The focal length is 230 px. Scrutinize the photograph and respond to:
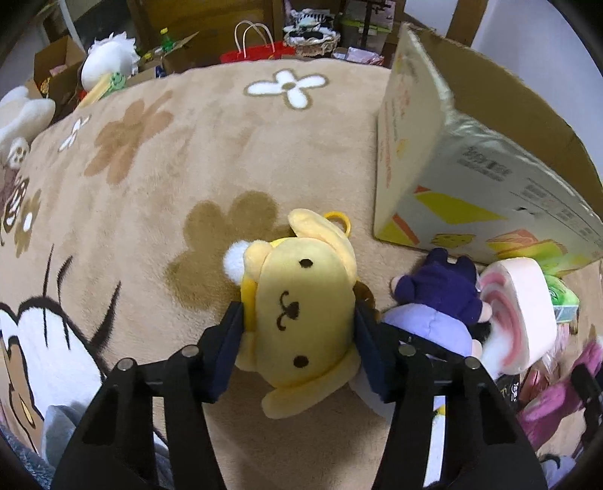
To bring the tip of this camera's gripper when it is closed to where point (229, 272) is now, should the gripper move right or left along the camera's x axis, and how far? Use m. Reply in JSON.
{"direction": "left", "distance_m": 0.047}

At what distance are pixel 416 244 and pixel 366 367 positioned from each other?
3.83 inches

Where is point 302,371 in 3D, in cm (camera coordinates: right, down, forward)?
(0.2, 5.6, 9.3)

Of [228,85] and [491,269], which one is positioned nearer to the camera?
[491,269]

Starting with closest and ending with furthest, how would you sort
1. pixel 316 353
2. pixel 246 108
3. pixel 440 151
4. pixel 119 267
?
pixel 440 151
pixel 316 353
pixel 119 267
pixel 246 108

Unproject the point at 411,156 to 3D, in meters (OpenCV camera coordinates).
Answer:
(0.052, -0.042, 0.093)

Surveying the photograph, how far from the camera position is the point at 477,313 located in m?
0.101

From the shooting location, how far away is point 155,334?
136mm

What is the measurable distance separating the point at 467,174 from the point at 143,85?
1.450 feet

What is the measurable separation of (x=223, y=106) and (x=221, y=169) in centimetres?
9.4

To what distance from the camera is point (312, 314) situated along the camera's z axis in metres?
0.100

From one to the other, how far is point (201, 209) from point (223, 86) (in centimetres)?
18.2

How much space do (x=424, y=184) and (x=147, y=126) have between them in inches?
11.43

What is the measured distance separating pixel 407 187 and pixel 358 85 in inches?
8.33

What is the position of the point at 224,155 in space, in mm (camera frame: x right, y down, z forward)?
(-66, -81, 189)

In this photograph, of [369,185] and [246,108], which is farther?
[246,108]

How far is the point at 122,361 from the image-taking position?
60mm

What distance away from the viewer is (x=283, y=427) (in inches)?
4.64

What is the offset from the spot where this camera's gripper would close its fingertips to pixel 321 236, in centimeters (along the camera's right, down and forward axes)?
(1.3, -4.1, 0.0)

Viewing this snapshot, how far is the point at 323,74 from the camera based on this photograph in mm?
235

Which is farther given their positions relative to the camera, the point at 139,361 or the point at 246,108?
the point at 246,108

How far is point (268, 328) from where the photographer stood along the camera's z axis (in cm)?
10.1

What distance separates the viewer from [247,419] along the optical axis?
11.9 centimetres

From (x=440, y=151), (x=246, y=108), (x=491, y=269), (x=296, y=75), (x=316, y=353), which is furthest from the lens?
(x=296, y=75)

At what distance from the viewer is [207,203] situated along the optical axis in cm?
17.2

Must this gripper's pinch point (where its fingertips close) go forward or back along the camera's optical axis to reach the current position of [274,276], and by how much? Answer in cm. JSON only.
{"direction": "back", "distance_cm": 2.0}

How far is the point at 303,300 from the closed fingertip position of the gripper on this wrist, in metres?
0.030
